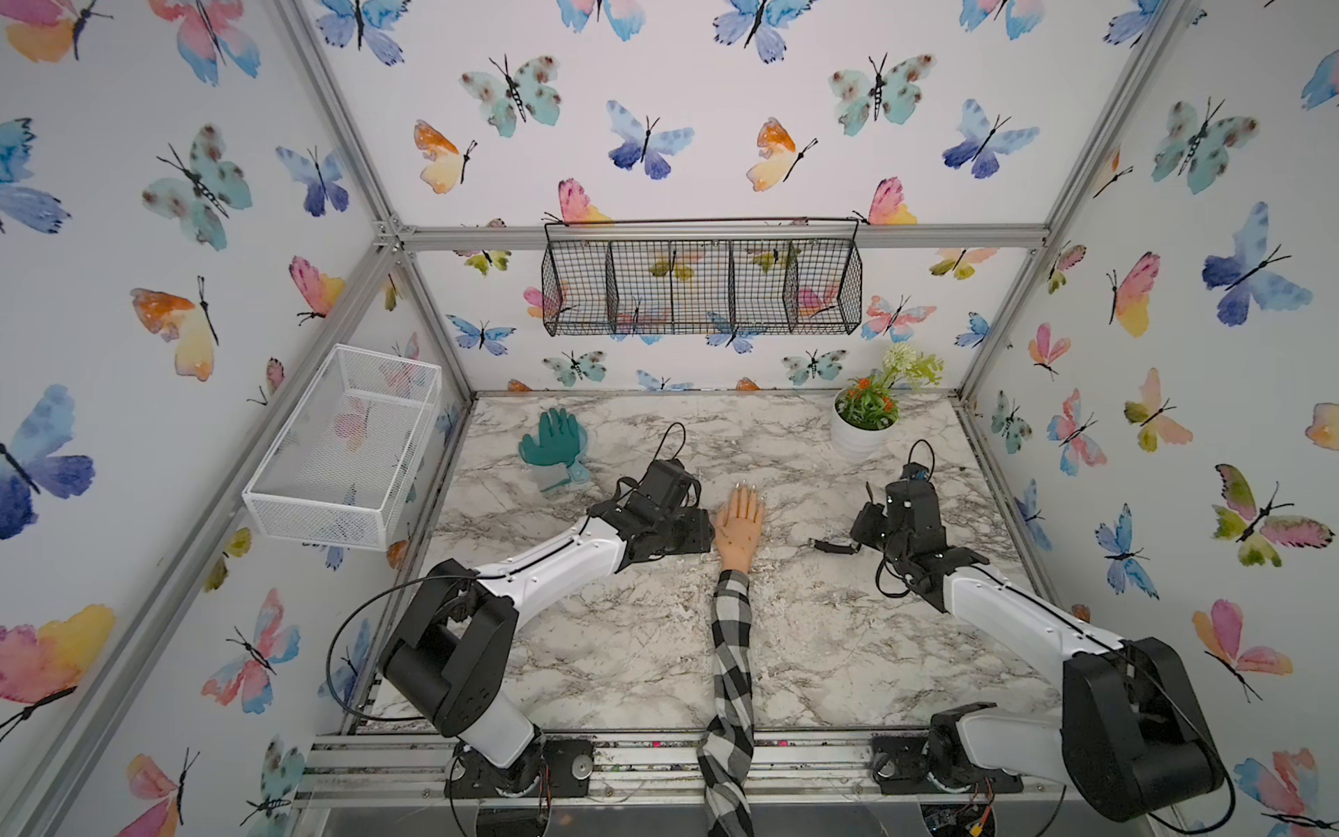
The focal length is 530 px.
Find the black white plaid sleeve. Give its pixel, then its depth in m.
(732, 727), 0.745 m
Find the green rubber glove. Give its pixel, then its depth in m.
(563, 439), 1.141 m
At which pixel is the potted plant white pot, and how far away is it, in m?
(866, 409), 0.998 m
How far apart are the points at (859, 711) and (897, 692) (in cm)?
6.9
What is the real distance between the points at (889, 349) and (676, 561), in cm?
58.3
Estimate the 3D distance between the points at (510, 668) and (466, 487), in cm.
39.3
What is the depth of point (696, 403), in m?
1.22
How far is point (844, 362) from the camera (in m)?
1.21
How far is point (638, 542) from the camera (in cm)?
63.8
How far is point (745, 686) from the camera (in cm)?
80.0
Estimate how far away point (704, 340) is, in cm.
116.6
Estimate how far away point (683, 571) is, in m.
0.95
